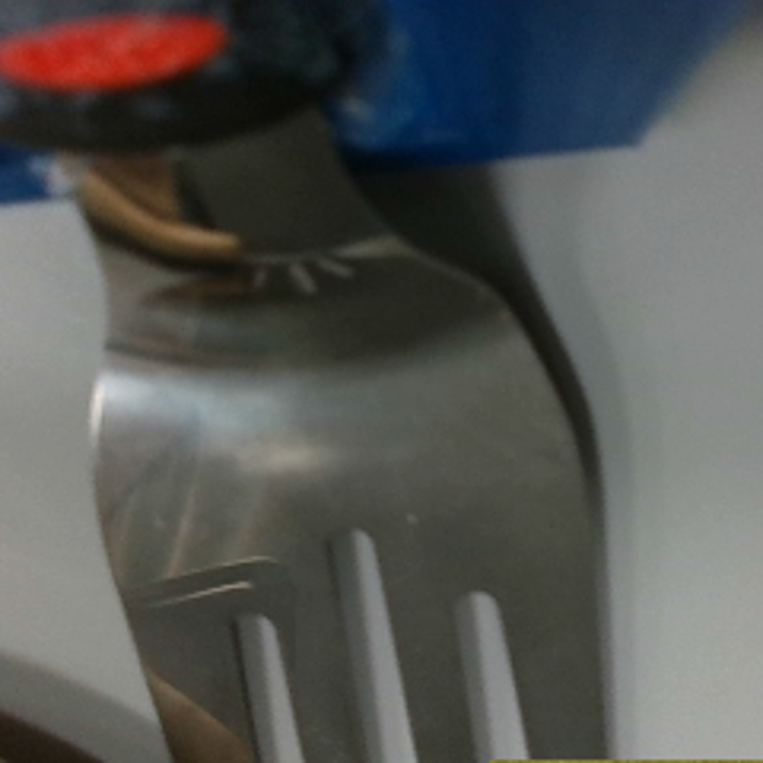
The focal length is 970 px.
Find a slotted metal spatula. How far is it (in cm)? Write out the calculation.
Location: (335, 408)
Edges: (99, 450), (569, 432)
Size in pixels = sqrt((569 - 99)**2 + (450 - 432)**2) = 470 px
Real size ~ 4.0 cm
Distance = focal length * real size / size in pixels = 970 * 4.0 / 470 = 8.3 cm
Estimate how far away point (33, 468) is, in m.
0.088
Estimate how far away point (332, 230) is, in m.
0.070
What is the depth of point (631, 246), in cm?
7.9
